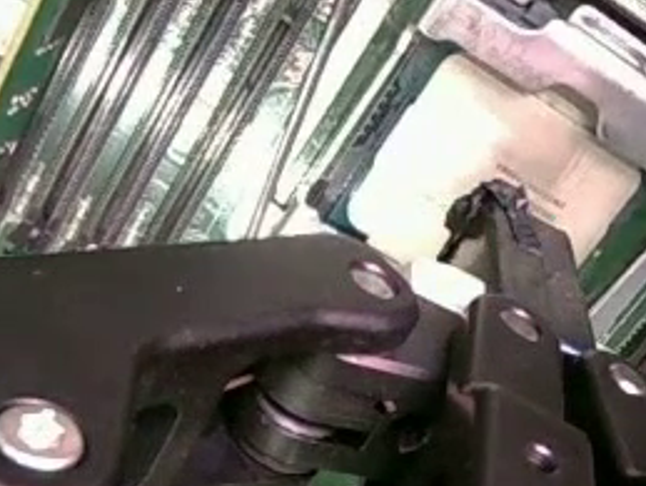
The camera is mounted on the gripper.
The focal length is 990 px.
1. Estimate the camera's range to the spot at 190,81. Measure in inches. A rough figure will do.
~7 inches.
2. Estimate depth: the spot at 31,220. Measure in inches. A rough figure will do.
~8 inches.
3. What's the depth to the spot at 41,467? Measure in inches. A rough figure will do.
~3 inches.
4. Which of these is closer to the viewer: the spot at 422,262 or the spot at 340,297?
The spot at 340,297.
5. How far apart are the spot at 41,467 and the spot at 190,81 in real space, point to point? Measure in inches. A rough figure will do.
~5 inches.
